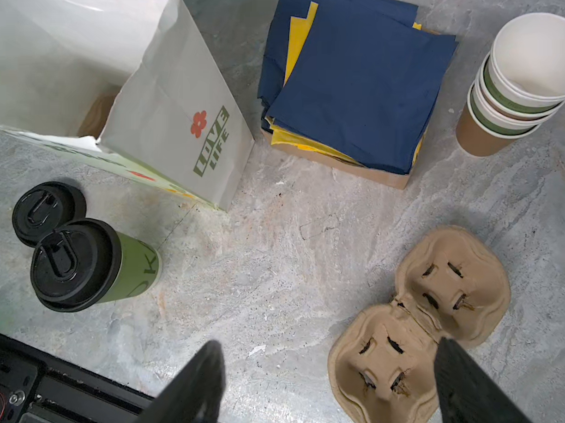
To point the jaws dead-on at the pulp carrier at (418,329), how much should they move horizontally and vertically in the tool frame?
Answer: 10cm to the right and 18cm down.
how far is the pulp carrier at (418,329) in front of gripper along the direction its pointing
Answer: About 16cm.
